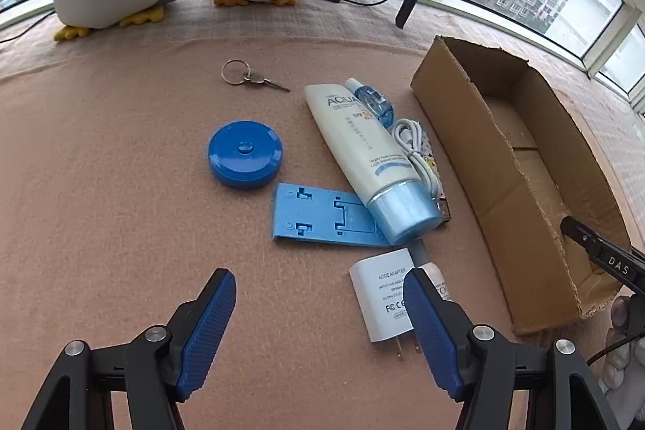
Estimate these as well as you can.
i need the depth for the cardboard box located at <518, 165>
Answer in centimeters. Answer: approximately 16.5 cm
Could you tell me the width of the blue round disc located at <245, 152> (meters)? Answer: approximately 0.047 m
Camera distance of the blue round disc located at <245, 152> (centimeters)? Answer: approximately 18.5 cm
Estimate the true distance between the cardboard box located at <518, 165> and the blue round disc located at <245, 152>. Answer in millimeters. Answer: approximately 176 mm
